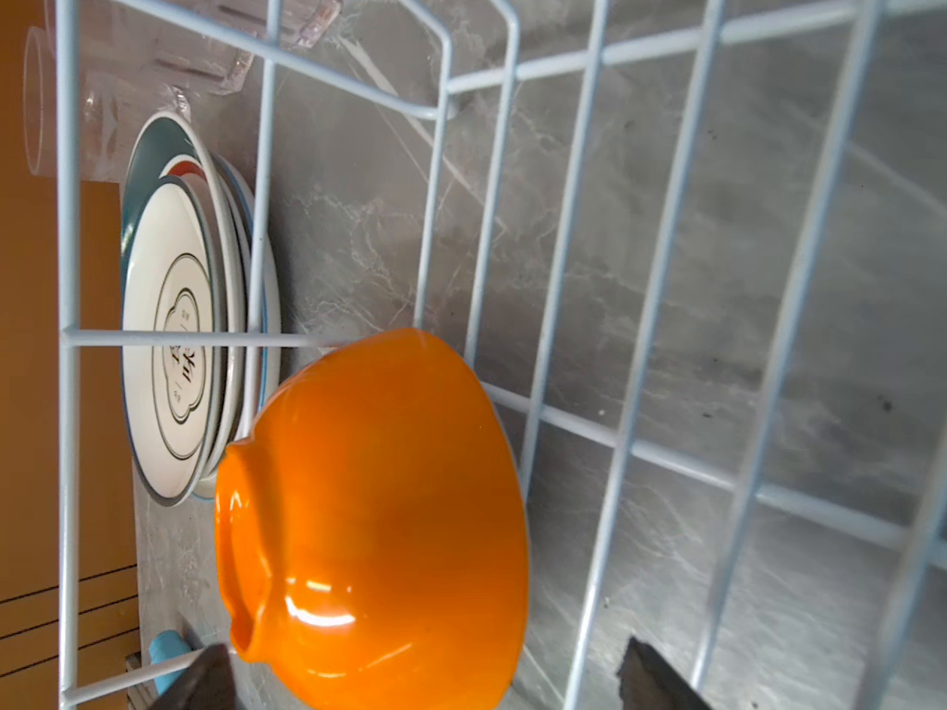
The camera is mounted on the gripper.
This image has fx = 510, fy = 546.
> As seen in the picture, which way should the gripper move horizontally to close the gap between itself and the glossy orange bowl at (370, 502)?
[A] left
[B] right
A
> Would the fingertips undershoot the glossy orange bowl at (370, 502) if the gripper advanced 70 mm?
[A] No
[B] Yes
A
